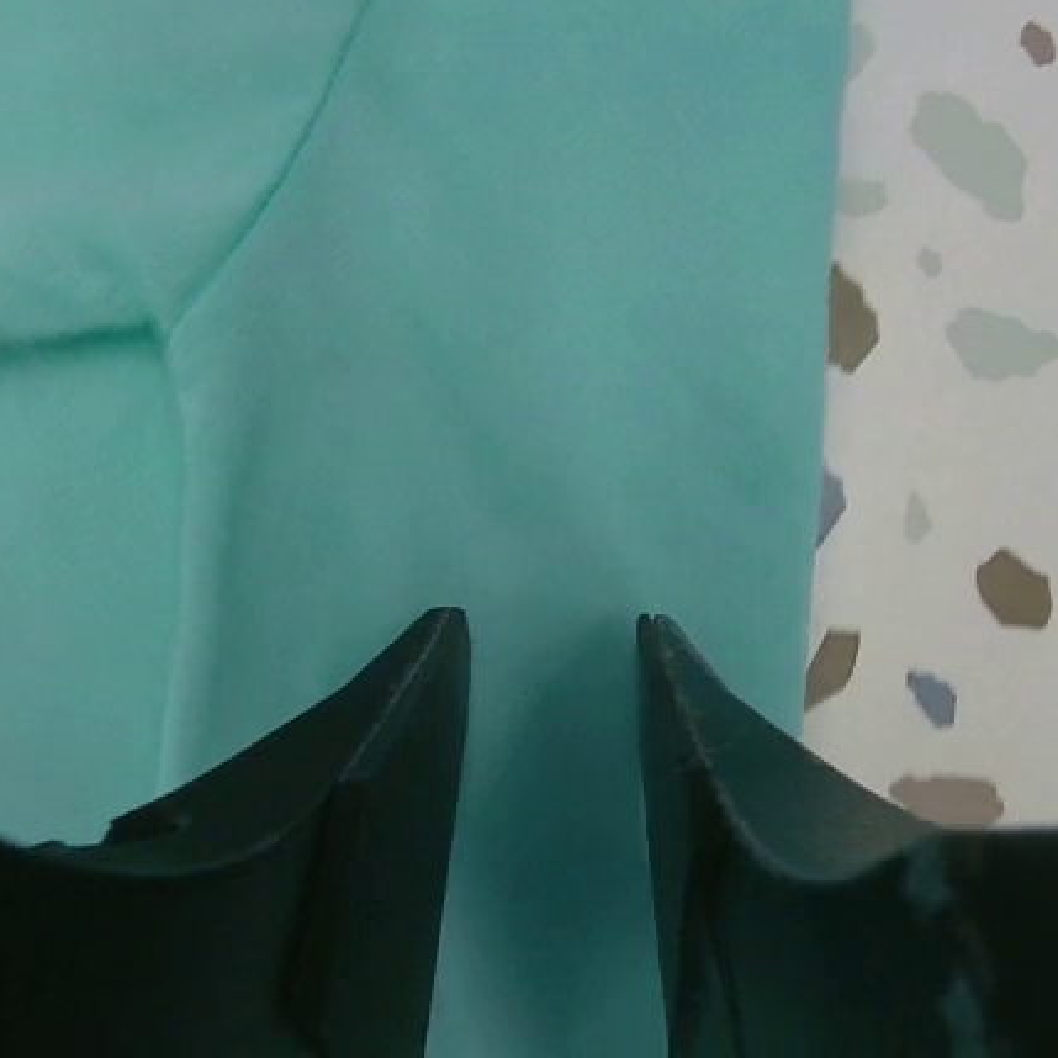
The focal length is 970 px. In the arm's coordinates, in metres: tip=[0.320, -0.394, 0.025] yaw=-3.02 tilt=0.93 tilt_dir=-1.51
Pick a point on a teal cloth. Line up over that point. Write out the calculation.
Teal cloth: pixel (358, 225)
Where the gripper would land: (546, 627)
Gap right in the picture ≈ -0.032 m
Gap up in the picture ≈ 0.066 m
Picture right, in the arm's axes = (cos(yaw), sin(yaw)) = (cos(-3.02), sin(-3.02)) = (-0.993, -0.121)
Picture up, in the arm's axes = (-sin(yaw), cos(yaw)) = (0.121, -0.993)
Move = gap right × picture right + gap up × picture up = -0.032 × (-0.993, -0.121) + 0.066 × (0.121, -0.993) = (0.040, -0.062) m
New position = tip + move = (0.320, -0.394) + (0.040, -0.062) = (0.360, -0.456) m
Distance to move = √(0.040² + (-0.062)²) = 0.074 m
Lined up already (within 0.02 m)? 0.074 ≥ 0.02, so no
